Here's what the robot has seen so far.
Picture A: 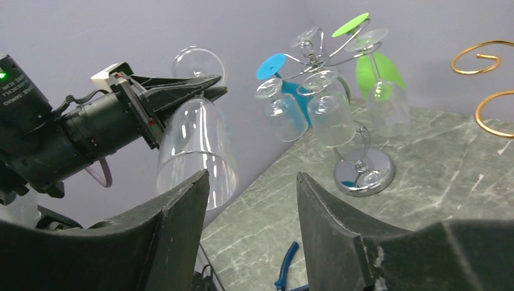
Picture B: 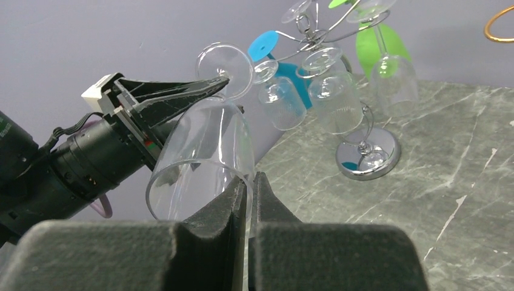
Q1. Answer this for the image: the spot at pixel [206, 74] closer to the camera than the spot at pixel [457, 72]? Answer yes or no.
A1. Yes.

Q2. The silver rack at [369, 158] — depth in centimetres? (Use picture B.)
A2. 60.0 centimeters or so.

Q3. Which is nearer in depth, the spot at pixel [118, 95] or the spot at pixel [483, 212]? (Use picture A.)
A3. The spot at pixel [118, 95], it seems.

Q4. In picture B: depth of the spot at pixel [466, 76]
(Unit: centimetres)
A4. Roughly 59.9 centimeters from the viewpoint.

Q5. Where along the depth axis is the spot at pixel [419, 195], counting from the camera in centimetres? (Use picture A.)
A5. It's 55.1 centimeters away.

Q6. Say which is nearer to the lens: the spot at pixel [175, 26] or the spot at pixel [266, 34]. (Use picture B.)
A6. The spot at pixel [266, 34] is closest.

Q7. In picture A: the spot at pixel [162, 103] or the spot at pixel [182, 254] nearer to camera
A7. Looks like the spot at pixel [182, 254].

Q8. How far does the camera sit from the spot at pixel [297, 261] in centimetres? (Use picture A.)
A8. Roughly 58.3 centimeters.

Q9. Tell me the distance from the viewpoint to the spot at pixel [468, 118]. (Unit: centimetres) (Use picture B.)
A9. Around 55.3 centimeters.

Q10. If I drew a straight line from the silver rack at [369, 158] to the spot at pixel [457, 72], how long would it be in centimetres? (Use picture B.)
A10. About 29.3 centimeters, straight-line.

